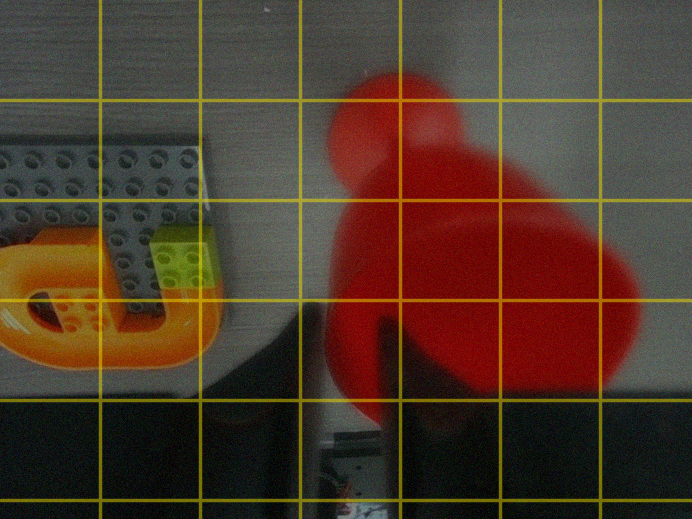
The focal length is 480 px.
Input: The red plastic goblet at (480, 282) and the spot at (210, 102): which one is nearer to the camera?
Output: red plastic goblet at (480, 282)
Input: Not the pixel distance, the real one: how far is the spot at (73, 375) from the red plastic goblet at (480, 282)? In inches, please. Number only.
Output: 12.5
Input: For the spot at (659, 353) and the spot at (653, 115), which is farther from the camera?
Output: spot at (659, 353)
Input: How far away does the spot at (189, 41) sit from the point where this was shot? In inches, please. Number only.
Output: 9.3
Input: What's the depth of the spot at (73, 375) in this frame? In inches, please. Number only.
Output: 14.0
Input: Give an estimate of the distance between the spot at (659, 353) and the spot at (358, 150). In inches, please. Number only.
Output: 11.5
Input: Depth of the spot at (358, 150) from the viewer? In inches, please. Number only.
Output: 10.2
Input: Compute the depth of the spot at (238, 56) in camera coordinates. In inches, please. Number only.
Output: 9.5
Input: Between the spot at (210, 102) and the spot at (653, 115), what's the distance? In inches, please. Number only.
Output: 9.6
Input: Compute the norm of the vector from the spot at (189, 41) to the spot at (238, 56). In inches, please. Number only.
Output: 0.9
